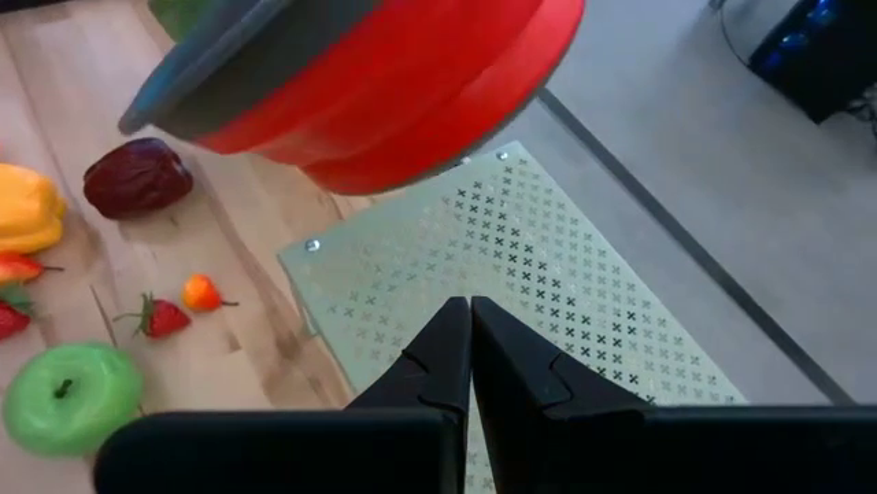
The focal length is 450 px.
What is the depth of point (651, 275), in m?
1.55
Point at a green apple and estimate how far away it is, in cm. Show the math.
Position in the image: (74, 391)
Endpoints: (72, 345), (72, 454)
Apparent size = 454 - 345 = 109 px
True size ~ 7.3 cm
Depth = focal length * true size / apparent size = 450 * 7.3 / 109 = 30.1 cm
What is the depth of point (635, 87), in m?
2.05
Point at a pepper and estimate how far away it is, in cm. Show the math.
Position in the image: (32, 201)
Endpoints: (32, 170), (32, 251)
Apparent size = 251 - 170 = 81 px
True size ~ 7.0 cm
Depth = focal length * true size / apparent size = 450 * 7.0 / 81 = 38.9 cm
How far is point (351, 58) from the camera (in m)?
0.10
